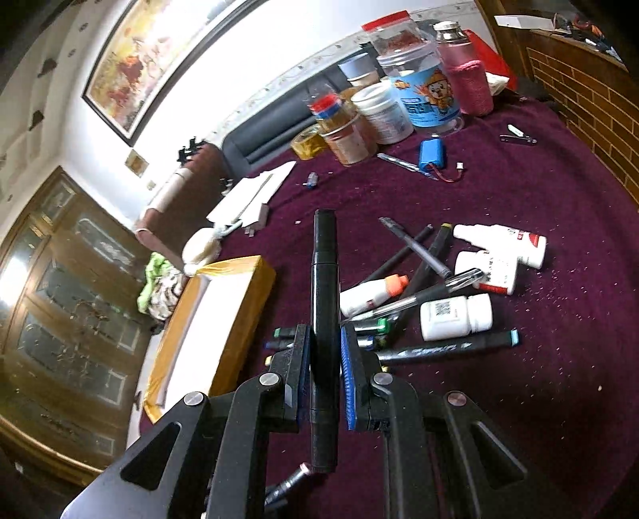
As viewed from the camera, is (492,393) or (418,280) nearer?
(492,393)

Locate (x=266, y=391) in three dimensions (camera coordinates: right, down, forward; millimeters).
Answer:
(-18, 40, 73)

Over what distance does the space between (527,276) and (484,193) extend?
0.121 meters

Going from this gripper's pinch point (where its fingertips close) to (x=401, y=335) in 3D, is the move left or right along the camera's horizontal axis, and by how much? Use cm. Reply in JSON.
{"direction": "right", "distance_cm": 7.3}

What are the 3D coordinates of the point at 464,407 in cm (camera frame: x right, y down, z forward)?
(4.8, 4.6, 6.2)

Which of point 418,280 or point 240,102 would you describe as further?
point 240,102

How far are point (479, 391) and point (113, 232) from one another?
3571 millimetres

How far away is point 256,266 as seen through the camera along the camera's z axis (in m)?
0.339

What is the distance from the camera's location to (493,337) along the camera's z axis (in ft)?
0.501

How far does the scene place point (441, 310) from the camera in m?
0.173

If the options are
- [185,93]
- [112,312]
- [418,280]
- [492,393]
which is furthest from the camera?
[112,312]

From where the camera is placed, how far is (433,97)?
277 millimetres

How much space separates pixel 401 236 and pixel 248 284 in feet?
0.678

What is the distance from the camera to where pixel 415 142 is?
0.362m

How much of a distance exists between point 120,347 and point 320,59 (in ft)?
11.232

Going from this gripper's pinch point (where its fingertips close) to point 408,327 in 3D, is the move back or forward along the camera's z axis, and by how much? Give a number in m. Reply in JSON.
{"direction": "forward", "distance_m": 0.082}

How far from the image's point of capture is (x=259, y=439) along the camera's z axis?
0.174 ft

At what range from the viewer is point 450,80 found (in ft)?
0.891

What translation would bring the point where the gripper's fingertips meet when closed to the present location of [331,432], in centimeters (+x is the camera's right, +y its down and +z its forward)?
(0.4, 4.1, -3.1)

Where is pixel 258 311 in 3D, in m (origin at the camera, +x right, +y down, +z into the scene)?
(-0.088, 0.058, 0.333)

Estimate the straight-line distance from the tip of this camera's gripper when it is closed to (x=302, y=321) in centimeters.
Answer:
16.6

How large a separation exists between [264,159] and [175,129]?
39.87 inches

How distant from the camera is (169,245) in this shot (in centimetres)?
127.5

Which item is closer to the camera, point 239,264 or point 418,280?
point 418,280

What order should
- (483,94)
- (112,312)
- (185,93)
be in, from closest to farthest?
(483,94) < (185,93) < (112,312)

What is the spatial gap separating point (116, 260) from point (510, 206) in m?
3.464

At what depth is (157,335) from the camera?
2.343 m
